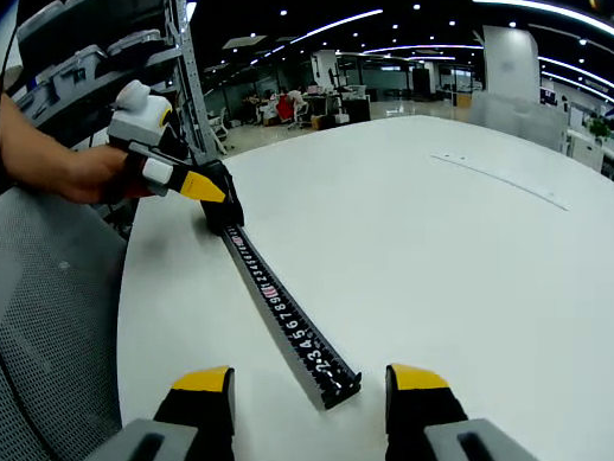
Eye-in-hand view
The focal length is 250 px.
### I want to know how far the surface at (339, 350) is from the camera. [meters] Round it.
Around 0.15 meters

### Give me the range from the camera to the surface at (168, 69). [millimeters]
Around 952 millimeters

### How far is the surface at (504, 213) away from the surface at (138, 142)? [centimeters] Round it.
Around 46 centimeters

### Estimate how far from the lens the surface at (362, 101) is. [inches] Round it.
Around 180 inches

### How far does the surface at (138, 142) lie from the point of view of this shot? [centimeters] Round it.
Around 24 centimeters

